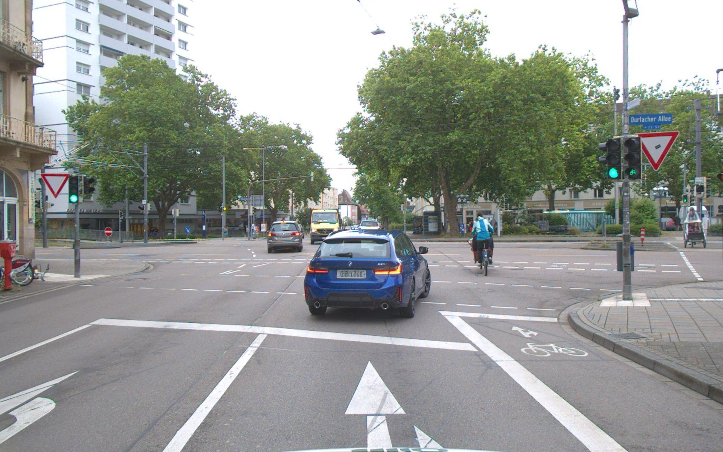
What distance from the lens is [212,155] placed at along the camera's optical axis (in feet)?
235

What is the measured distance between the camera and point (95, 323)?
10.1 meters

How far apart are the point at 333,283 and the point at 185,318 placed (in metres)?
2.79

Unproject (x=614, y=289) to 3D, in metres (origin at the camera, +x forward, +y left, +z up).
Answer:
(14.48, -5.88, -1.53)

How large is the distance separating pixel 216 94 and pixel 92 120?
588 inches

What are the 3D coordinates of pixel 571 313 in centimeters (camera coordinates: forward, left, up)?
(1062, -356, -151)

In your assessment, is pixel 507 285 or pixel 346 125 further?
pixel 346 125

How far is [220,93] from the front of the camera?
79.8m

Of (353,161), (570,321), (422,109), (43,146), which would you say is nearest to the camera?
(570,321)

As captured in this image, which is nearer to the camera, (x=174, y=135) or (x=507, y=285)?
(x=507, y=285)

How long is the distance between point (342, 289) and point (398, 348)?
2069 millimetres

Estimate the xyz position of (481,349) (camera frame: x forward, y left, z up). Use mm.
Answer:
(7625, -1430, -1520)

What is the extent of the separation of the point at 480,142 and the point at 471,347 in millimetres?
48895

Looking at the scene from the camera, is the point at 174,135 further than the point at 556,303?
Yes

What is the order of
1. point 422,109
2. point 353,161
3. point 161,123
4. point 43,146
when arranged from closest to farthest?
point 43,146 → point 422,109 → point 353,161 → point 161,123

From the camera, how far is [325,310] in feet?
32.6

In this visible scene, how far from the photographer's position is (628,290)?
14.2 m

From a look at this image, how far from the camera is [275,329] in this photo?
9.12 m

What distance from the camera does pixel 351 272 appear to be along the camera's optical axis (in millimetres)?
9517

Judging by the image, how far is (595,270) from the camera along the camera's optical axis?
60.3 ft

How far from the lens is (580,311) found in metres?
10.5

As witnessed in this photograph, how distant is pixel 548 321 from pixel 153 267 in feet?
61.4

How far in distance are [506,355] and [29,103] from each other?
87.9 feet
